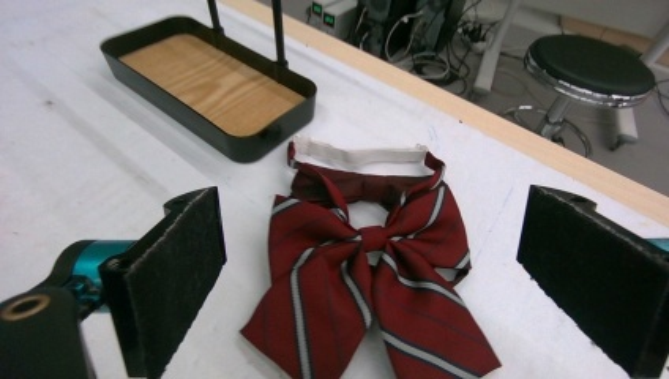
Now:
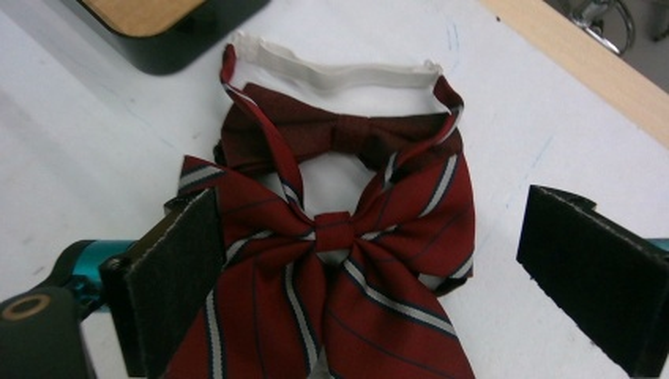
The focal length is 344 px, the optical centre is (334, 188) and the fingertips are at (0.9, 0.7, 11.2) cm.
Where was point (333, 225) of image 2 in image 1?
[371, 231]
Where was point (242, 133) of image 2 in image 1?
[304, 187]
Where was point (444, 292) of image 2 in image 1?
[454, 284]
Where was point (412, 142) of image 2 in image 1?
[414, 185]
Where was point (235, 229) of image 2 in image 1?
[307, 242]
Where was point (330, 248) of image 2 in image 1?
[371, 248]
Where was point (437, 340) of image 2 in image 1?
[454, 309]
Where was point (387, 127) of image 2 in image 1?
[397, 180]
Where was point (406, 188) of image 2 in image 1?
[414, 207]
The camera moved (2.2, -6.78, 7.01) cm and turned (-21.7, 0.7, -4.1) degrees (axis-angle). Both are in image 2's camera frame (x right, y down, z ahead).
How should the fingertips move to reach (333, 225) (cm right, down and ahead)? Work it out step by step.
In image 1: (371, 231)
Lens distortion: small
Corrected for the turn = (371, 231) rotated by (21.7, -0.7, 4.1) degrees = (369, 101)
Shift in y = 101 − 225 = -124 px
Pixels from centre = 101 − 188 = -87 px
Depth = (focal length × move down − pixels from centre × move ahead) / shift = (344 × (-6.78) − (-87) × 7.01) / (-124) = (-2332.32 − (-609.87)) / (-124) = -1722.45 / (-124) = 13.9 cm
Right of the camera = (x − centre x) × depth / focal length = (333 − 334) × 13.9 / 344 = 0.0 cm
Down from the camera = (y − centre y) × depth / focal length = (225 − 188) × 13.9 / 344 = 1.5 cm
From the fingertips = (right, down, depth) − fingertips = (0.0, 1.5, 13.9) − (0.9, 0.7, 11.2) = (-0.9, 0.8, 2.7) cm
Between the fingers? no
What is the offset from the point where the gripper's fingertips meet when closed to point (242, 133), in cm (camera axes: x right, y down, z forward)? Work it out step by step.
In image 1: (304, 187)
Lens distortion: small
Corrected for the turn = (304, 187) rotated by (21.7, -0.7, 4.1) degrees = (302, 47)
Shift in y = 47 − 133 = -86 px
Pixels from centre = 47 − 188 = -141 px
Depth = (focal length × move down − pixels from centre × move ahead) / shift = (344 × (-6.78) − (-141) × 7.01) / (-86) = (-2332.32 − (-988.41)) / (-86) = -1343.91 / (-86) = 15.6 cm
Right of the camera = (x − centre x) × depth / focal length = (242 − 334) × 15.6 / 344 = -4.2 cm
Down from the camera = (y − centre y) × depth / focal length = (133 − 188) × 15.6 / 344 = -2.5 cm
From the fingertips = (right, down, depth) − fingertips = (-4.2, -2.5, 15.6) − (0.9, 0.7, 11.2) = (-5.1, -3.2, 4.4) cm
Between the fingers? no
